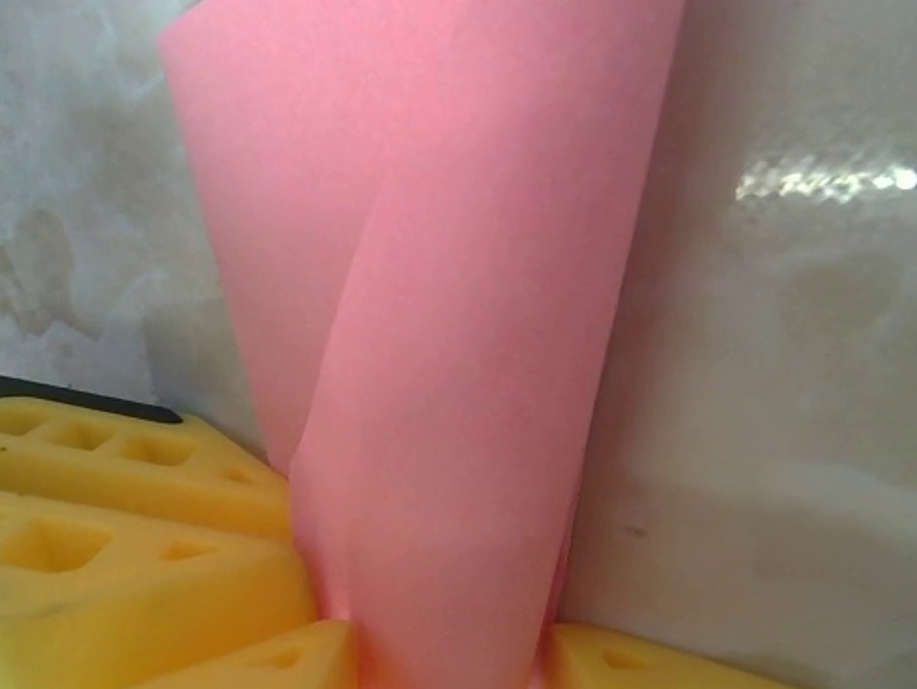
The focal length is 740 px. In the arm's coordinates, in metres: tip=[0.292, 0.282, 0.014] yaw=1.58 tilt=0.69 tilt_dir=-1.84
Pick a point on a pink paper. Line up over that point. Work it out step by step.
Pink paper: pixel (420, 102)
Going straight down, the gripper lands at: (456, 655)
Offset right in the image ≈ -0.005 m
Offset up in the image ≈ 0.067 m
Image right, in the arm's axes = (cos(yaw), sin(yaw)) = (cos(1.58), sin(1.58)) = (-0.009, 1.000)
Image up, in the arm's axes = (-sin(yaw), cos(yaw)) = (-1.000, -0.009)
Move = offset right × image right + offset up × image up = -0.005 × (-0.009, 1.000) + 0.067 × (-1.000, -0.009) = (-0.067, -0.006) m
Goal = tip + move = (0.292, 0.282) + (-0.067, -0.006) = (0.225, 0.276) m
Distance to move = √((-0.067)² + (-0.006)²) = 0.067 m
Lined up to begin with (within 0.02 m)? 0.067 ≥ 0.02, so no
